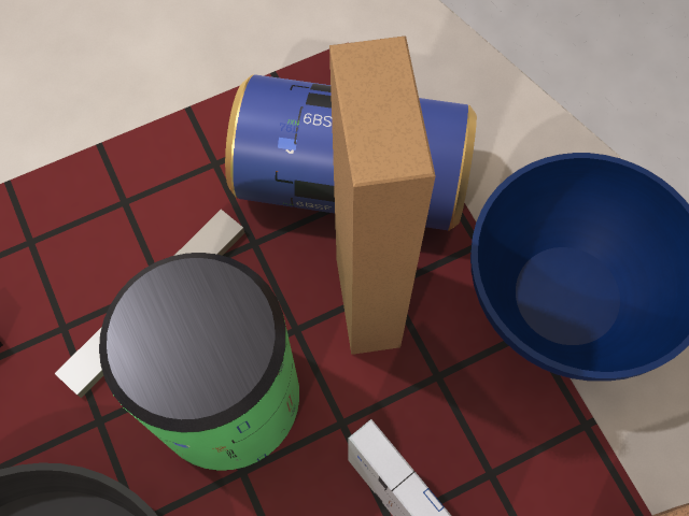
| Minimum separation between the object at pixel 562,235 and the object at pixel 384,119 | 0.035 meters |
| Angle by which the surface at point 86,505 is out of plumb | 90° |
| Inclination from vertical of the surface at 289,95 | 72° |
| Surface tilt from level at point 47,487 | 72° |
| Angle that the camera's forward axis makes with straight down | 22° |
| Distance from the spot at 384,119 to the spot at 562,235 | 0.219 meters |
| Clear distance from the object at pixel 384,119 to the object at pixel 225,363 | 0.030 meters |
